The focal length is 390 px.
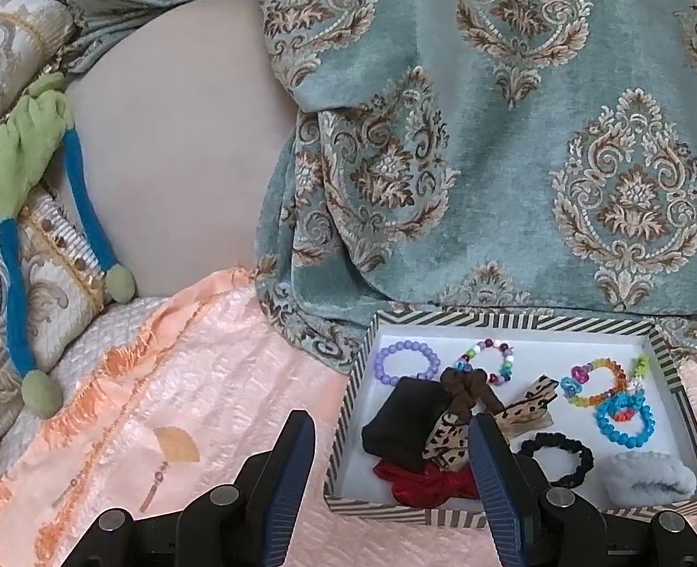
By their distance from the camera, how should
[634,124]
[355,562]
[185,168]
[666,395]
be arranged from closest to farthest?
[355,562]
[666,395]
[634,124]
[185,168]

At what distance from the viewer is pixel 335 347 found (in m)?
0.446

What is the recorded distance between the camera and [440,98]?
0.403m

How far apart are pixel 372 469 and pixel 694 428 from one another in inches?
11.75

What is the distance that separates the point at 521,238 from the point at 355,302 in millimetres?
221

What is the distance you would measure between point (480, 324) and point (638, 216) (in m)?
0.235

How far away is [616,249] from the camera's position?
0.380 m

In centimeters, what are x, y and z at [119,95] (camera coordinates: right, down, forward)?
(-41.0, -34.1, 55.4)

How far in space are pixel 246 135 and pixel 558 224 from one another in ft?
1.380

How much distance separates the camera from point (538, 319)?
1.272 ft

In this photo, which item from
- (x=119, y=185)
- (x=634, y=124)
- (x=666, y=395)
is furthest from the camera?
(x=119, y=185)

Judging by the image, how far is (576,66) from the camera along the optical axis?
354 millimetres

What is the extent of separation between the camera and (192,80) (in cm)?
50.6

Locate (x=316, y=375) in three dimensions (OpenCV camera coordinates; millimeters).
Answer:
(-35, 98, 413)

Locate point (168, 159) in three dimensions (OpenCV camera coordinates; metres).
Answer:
(-0.292, -0.205, 0.567)

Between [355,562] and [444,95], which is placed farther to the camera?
[444,95]

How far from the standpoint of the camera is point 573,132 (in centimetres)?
37.3

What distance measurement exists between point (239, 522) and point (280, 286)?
43.0cm

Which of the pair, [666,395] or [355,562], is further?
[666,395]

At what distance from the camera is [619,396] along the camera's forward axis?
0.987ft

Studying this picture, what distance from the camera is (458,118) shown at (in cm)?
38.0

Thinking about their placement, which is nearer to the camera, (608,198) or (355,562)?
(355,562)

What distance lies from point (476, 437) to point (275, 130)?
1.614ft
